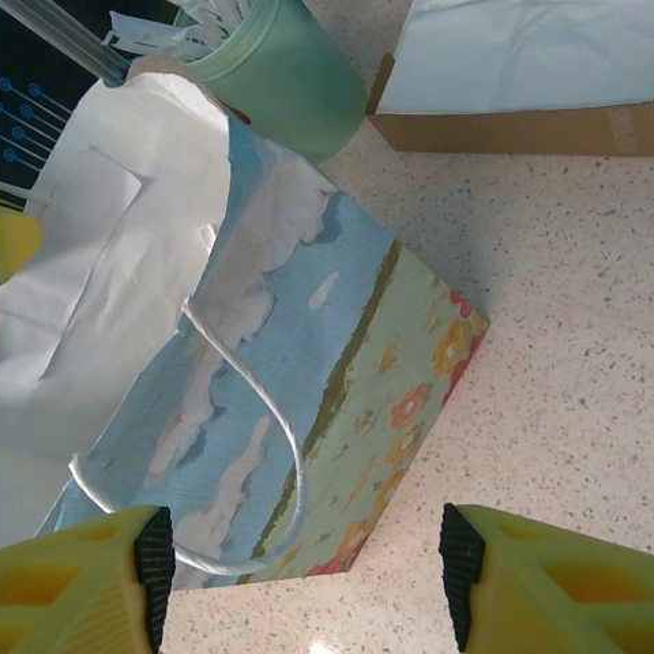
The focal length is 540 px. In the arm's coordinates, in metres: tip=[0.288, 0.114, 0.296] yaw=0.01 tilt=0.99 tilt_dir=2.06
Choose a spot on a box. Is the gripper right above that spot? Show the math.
Box: pixel (627, 130)
Going straight down, the gripper lands at: (583, 538)
Gap right in the image ≈ 0.074 m
Gap up in the image ≈ 0.236 m
Image right, in the arm's axes = (cos(yaw), sin(yaw)) = (cos(0.01), sin(0.01)) = (1.000, 0.010)
Image up, in the arm's axes = (-sin(yaw), cos(yaw)) = (-0.010, 1.000)
Move = gap right × image right + gap up × image up = 0.074 × (1.000, 0.010) + 0.236 × (-0.010, 1.000) = (0.072, 0.237) m
Target = tip + move = (0.288, 0.114) + (0.072, 0.237) = (0.360, 0.351) m
Distance to move = √(0.072² + 0.237²) = 0.248 m
Lined up (within 0.02 m)? 0.248 ≥ 0.02, so no
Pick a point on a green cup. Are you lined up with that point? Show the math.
Green cup: pixel (278, 68)
Going straight down, the gripper lands at: (583, 538)
Gap right in the image ≈ -0.141 m
Gap up in the image ≈ 0.355 m
Image right, in the arm's axes = (cos(yaw), sin(yaw)) = (cos(0.01), sin(0.01)) = (1.000, 0.010)
Image up, in the arm's axes = (-sin(yaw), cos(yaw)) = (-0.010, 1.000)
Move = gap right × image right + gap up × image up = -0.141 × (1.000, 0.010) + 0.355 × (-0.010, 1.000) = (-0.145, 0.354) m
Target = tip + move = (0.288, 0.114) + (-0.145, 0.354) = (0.143, 0.468) m
Distance to move = √((-0.145)² + 0.354²) = 0.383 m
Lined up (within 0.02 m)? 0.383 ≥ 0.02, so no
